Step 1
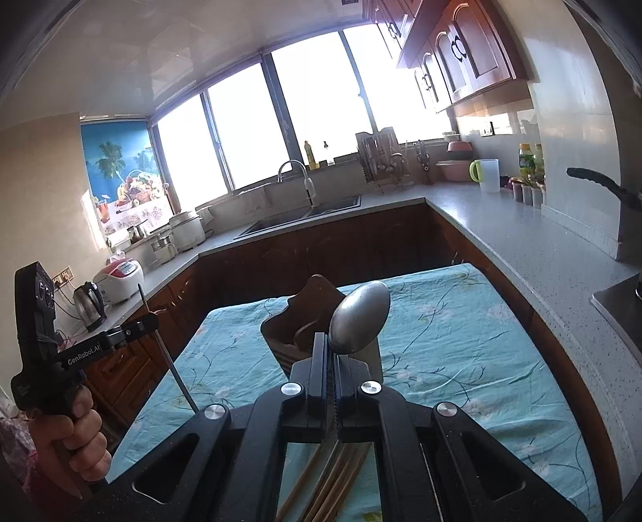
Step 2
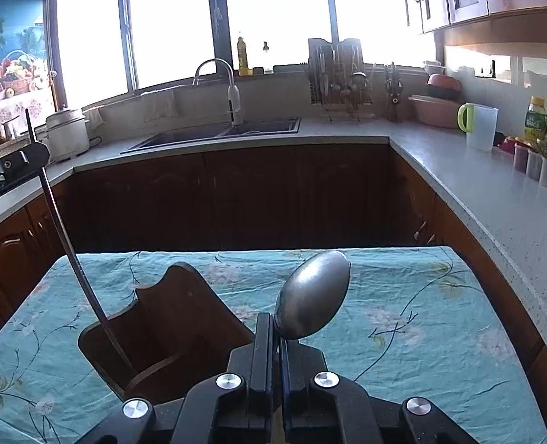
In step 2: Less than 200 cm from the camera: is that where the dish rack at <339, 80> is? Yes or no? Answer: Yes
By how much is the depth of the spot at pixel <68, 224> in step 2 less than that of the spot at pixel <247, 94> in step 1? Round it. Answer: 42 cm
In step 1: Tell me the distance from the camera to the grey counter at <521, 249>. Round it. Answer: Roughly 45 cm
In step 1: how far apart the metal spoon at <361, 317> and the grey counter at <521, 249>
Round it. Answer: Roughly 58 cm
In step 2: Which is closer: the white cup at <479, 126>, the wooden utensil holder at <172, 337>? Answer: The wooden utensil holder
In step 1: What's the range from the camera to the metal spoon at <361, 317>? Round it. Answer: Roughly 10 cm
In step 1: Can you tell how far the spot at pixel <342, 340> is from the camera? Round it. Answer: Roughly 10 cm
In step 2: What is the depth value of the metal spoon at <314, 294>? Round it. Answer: Roughly 10 cm
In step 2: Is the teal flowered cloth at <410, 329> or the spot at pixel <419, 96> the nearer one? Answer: The teal flowered cloth at <410, 329>
